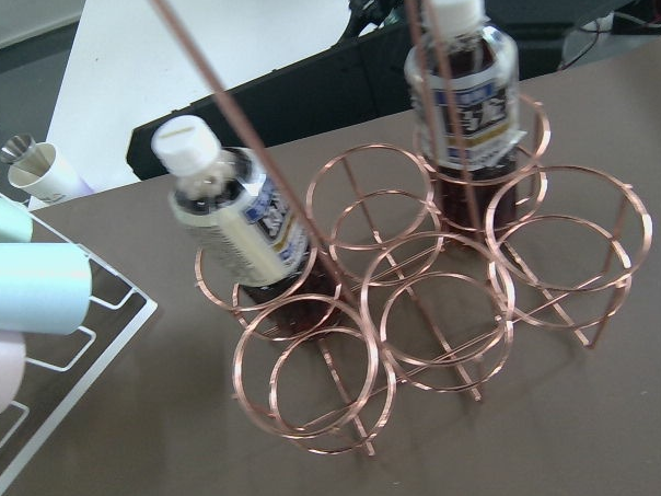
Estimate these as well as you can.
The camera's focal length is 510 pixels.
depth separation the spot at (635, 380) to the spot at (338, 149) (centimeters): 19.2
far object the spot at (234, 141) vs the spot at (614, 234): spot at (234, 141)
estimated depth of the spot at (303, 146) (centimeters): 55.1
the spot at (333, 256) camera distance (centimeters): 45.8
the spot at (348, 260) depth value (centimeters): 45.8
